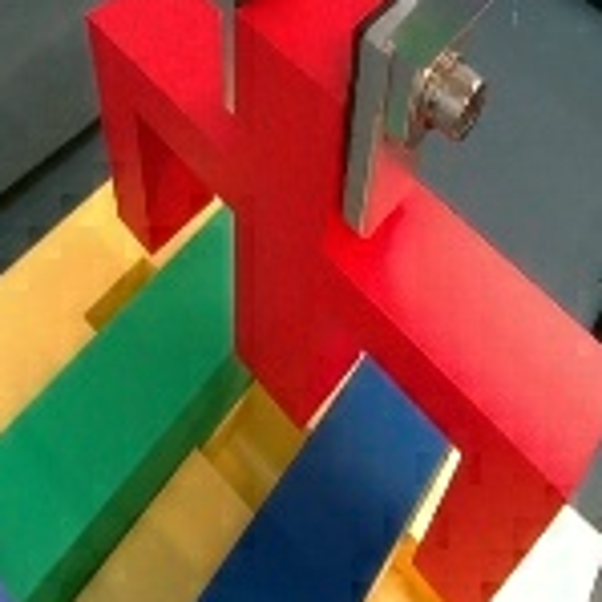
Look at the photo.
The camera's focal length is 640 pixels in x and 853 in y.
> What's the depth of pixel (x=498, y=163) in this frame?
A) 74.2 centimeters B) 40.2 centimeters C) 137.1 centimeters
B
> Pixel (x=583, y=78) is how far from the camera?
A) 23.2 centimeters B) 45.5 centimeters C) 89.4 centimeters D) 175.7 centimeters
B
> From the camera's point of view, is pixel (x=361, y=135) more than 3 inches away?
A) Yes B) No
A
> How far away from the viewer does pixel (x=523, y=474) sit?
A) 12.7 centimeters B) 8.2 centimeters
A
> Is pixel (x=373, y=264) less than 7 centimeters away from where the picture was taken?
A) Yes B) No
B
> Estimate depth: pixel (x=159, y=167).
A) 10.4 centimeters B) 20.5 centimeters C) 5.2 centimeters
B
